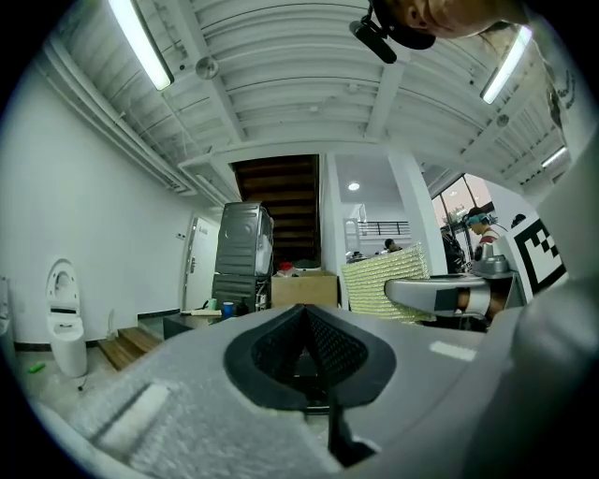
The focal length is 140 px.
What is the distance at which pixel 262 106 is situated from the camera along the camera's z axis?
1213mm

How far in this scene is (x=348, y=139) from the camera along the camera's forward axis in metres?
1.425

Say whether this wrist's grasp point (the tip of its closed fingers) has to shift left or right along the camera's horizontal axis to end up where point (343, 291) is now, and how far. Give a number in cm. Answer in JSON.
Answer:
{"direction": "right", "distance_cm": 31.6}

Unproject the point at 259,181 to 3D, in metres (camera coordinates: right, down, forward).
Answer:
(-0.667, -0.863, 2.113)

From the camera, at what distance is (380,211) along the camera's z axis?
120.98 inches

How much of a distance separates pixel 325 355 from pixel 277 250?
10.105 ft

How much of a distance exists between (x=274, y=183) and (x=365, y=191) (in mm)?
1689

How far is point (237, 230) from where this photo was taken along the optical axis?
147.0 cm

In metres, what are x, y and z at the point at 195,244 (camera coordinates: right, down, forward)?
(-2.304, 0.206, 2.628)

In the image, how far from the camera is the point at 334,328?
7.3 centimetres

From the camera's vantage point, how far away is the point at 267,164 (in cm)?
191.0

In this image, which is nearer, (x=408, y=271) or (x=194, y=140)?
(x=408, y=271)

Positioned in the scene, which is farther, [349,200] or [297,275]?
[349,200]

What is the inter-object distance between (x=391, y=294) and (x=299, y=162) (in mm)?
2075

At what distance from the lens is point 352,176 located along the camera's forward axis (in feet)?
7.166

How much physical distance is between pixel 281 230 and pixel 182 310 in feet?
8.579

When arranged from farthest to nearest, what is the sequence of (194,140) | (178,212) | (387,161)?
(178,212)
(387,161)
(194,140)

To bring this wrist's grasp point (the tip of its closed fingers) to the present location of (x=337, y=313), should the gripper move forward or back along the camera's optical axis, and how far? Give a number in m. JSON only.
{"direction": "back", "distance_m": 0.019}

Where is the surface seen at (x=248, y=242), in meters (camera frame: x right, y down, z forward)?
(-0.559, 0.080, 1.427)

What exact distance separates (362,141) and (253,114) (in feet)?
4.364

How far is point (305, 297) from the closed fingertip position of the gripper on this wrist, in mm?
993

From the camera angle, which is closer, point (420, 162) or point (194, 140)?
point (194, 140)

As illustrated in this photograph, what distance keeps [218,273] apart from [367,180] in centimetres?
259.5

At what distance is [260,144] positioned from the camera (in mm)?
1491

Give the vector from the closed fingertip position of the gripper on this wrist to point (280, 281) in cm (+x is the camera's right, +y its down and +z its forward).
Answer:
(-17.3, 30.1, 93.8)

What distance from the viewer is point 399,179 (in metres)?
1.422

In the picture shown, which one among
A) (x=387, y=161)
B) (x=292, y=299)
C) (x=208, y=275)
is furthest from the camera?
(x=208, y=275)
